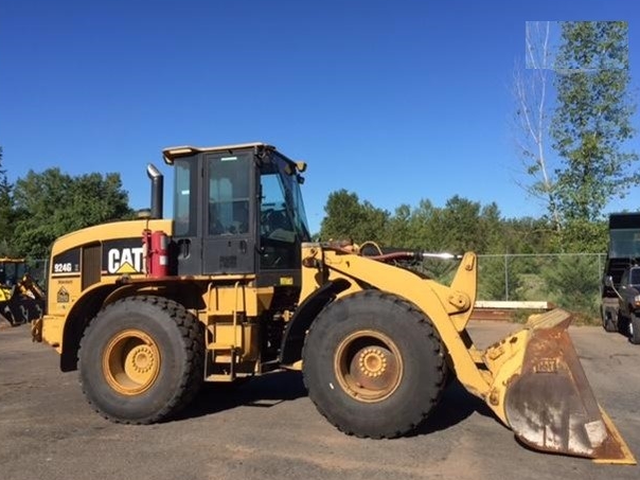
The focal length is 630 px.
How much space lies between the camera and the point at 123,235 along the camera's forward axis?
7397 millimetres

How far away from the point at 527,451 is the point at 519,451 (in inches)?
2.5

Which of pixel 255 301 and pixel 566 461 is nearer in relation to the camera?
pixel 566 461

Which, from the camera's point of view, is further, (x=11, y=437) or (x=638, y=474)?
(x=11, y=437)

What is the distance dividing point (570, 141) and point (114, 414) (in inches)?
865

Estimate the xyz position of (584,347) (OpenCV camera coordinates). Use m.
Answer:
(5.72, 2.31, 13.56)

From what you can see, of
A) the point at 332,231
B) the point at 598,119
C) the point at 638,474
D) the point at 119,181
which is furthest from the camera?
the point at 119,181

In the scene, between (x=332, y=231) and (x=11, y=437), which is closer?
(x=11, y=437)

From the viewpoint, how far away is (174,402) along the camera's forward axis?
6609 millimetres

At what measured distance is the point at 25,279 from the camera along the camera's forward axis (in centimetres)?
2089

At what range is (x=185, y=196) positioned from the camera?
723 cm

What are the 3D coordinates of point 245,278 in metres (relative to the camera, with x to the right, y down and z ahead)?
(-0.81, 0.41, 6.85)

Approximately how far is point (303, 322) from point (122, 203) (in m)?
51.9

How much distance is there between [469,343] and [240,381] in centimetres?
330

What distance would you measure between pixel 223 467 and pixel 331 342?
5.09ft

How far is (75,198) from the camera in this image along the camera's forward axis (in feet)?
160

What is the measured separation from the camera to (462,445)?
571 cm

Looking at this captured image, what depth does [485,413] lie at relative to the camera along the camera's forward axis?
6831mm

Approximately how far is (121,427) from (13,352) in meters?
8.25

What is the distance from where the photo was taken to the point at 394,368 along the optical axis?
5985 mm

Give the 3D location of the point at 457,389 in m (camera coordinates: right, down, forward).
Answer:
(1.79, 1.95, 8.21)

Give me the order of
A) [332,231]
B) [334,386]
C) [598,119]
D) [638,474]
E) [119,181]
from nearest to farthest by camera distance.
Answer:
1. [638,474]
2. [334,386]
3. [598,119]
4. [332,231]
5. [119,181]

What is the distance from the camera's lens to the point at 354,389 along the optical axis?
609cm
